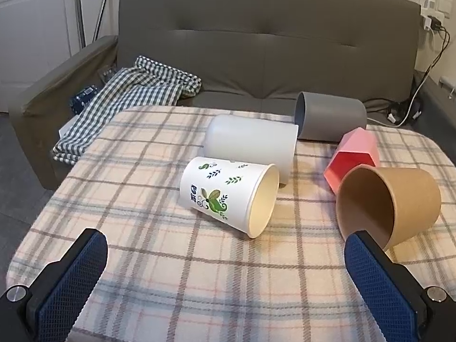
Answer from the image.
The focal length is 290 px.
**Question:** Would the grey cup near (330, 121) make it through a 200mm-wide passage? Return JSON.
**Answer:** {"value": true}

**Question:** Length of the straight line joining the plaid table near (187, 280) and the grey cup near (330, 121)? Use mm. A rough figure will do. Return JSON.
**Answer:** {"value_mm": 285}

**Question:** How far is the grey sofa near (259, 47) from where the picture was taken? Use mm. A rough figure will do. Return JSON.
**Answer:** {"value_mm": 964}

**Question:** dist the plain white cup near (249, 144) to the checked cloth near (136, 95)? Use mm. A rough figure will do. Return JSON.
**Answer:** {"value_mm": 643}

**Question:** Checking: how far is the plain white cup near (249, 144) from my camera right now? Use mm. A rough figure will do. Return JSON.
**Answer:** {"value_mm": 311}

**Question:** For my depth test, please say which of the plaid table and the checked cloth is the farther object. Return JSON.
**Answer:** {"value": "checked cloth"}

